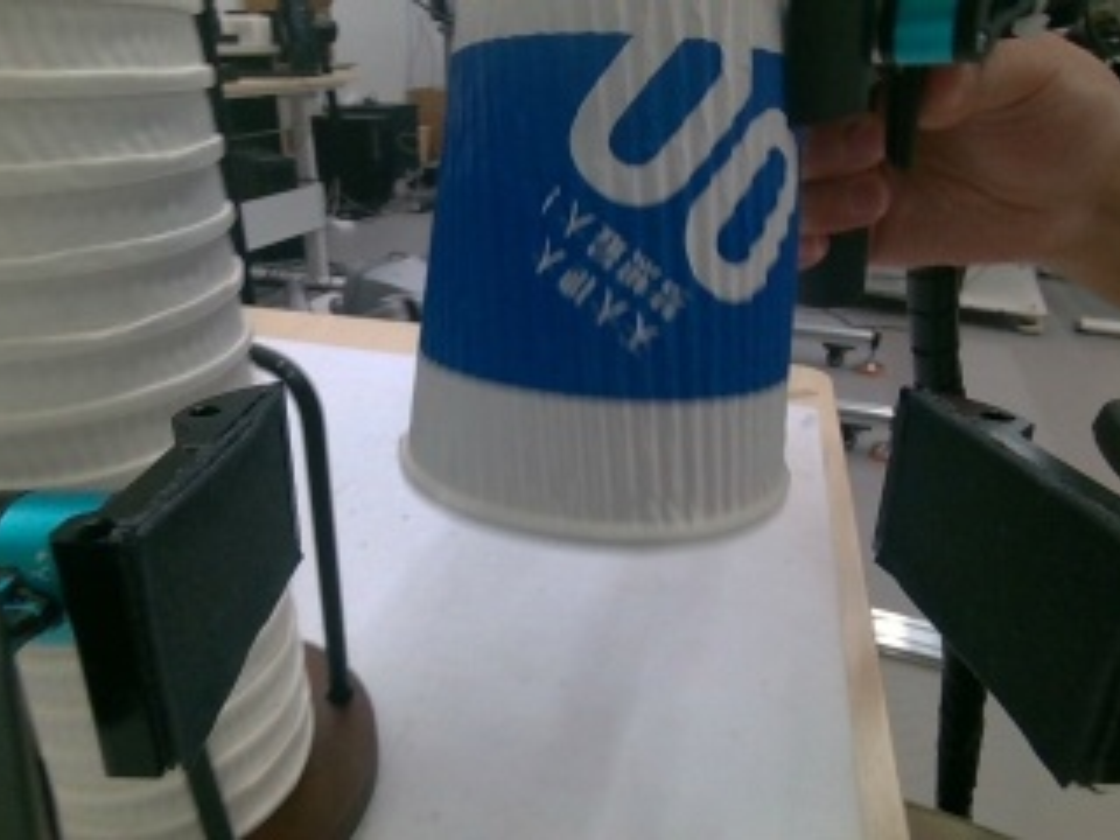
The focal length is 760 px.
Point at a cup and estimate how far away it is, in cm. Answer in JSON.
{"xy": [596, 418], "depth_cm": 11.7}
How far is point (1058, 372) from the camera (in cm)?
216.0
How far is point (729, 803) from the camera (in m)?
0.228
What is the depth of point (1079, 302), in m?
2.794
